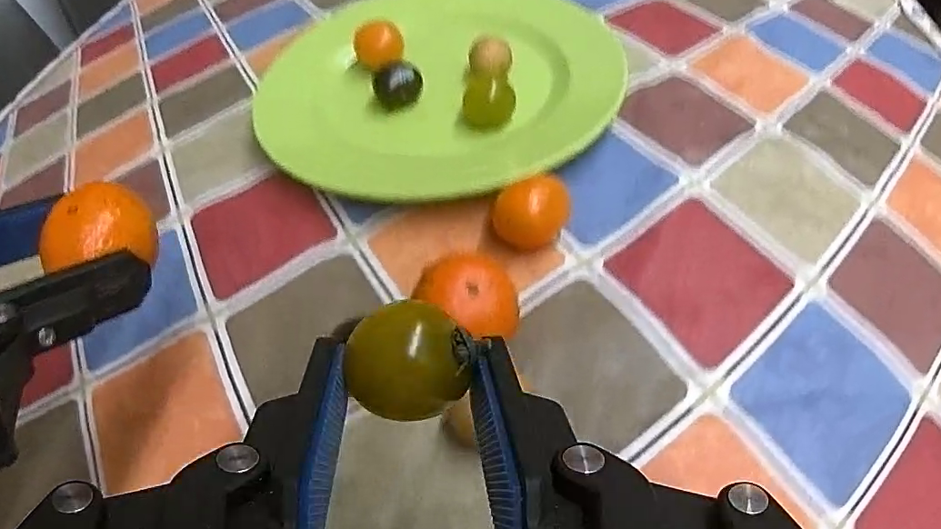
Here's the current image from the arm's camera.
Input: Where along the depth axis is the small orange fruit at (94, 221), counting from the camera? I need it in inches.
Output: The small orange fruit at (94, 221) sits about 5.5 in away.
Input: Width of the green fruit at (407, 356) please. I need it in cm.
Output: 2.7 cm, roughly.
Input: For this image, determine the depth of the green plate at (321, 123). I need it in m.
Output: I'd say 0.317 m.
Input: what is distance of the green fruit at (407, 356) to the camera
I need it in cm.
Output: The camera is 11.1 cm from the green fruit at (407, 356).
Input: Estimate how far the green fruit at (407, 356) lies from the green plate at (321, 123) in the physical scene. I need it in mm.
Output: About 226 mm, straight-line.
